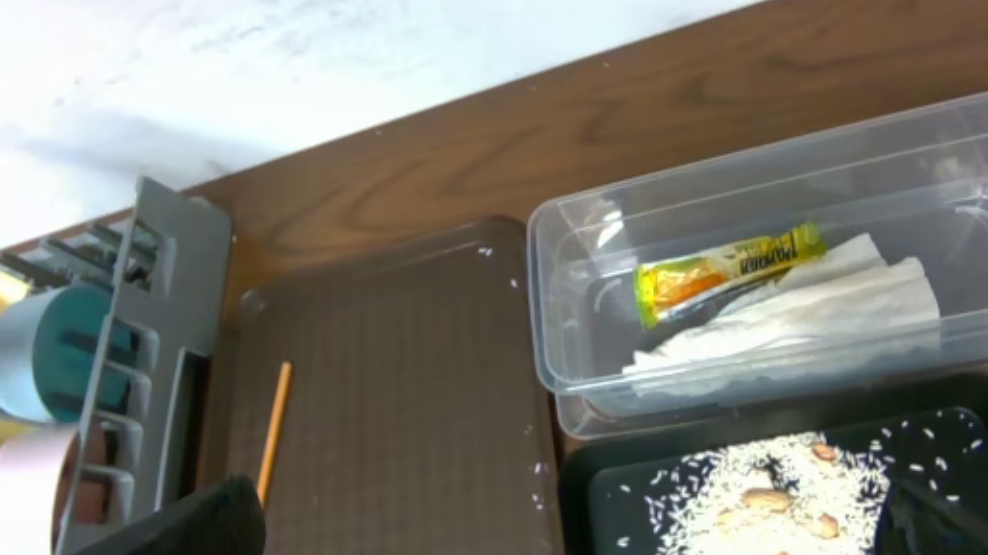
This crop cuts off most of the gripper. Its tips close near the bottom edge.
the brown tray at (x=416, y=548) offset left or right of the fingertips (inches) = 4.1 left
gripper advance needed to reach the brown tray (inches) = 10.0
up-down alignment to the brown tray, tool frame (inches) = 10.5 down
